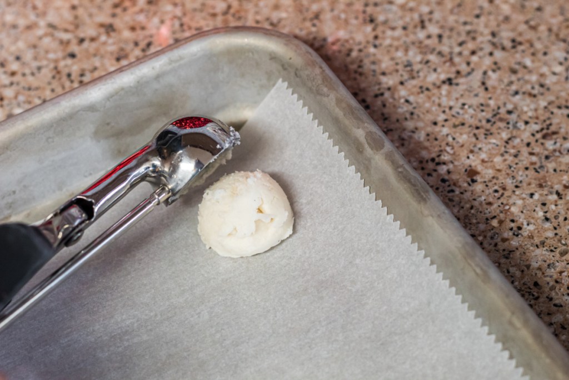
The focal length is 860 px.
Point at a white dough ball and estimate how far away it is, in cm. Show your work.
Pixel: (244, 215)
Edge pixels: (197, 226), (289, 203)
Span in the image = sqrt((289 - 197)**2 + (226 - 203)**2) = 95 px
Actual span ~ 3.9 cm
Depth = focal length * actual span / span in the image = 860 * 3.9 / 95 = 35.3 cm
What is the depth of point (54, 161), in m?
0.37
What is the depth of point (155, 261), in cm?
35.8
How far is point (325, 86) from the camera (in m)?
0.36
